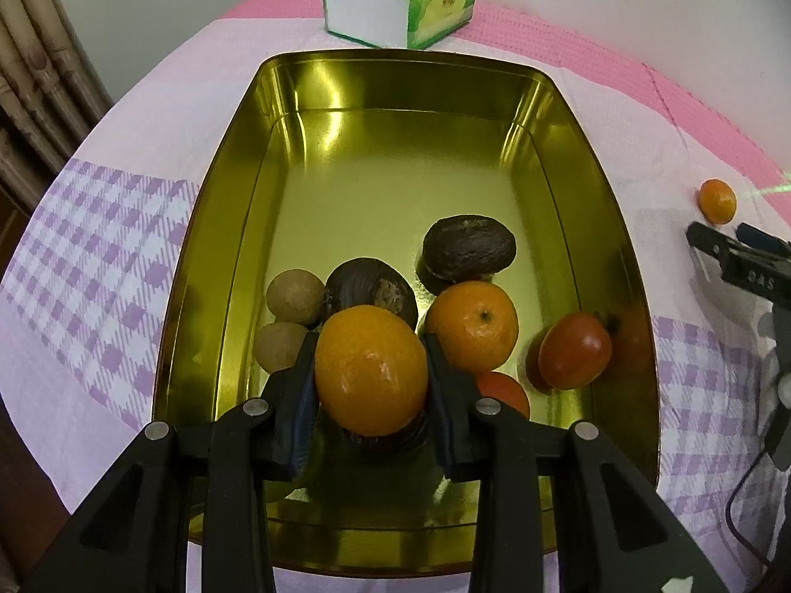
If the robot picked up the gold metal tray near (344, 152), would it need to carry it left or right to reach the cloth near (140, 157)?
A) right B) left
B
Relative to the orange near (371, 362), is the gold metal tray near (344, 152) up or down in the image?
A) up B) down
A
Is the orange near (371, 362) to the left or right of the cloth near (140, 157) in the image?
A) left B) right
B
In the displayed image, does the orange near (371, 362) lie down or up relative to the cloth near (140, 157)?
A) up B) down
B
Is the orange near (371, 362) too wide for a parallel gripper with a 5 cm stroke?
A) No B) Yes
A
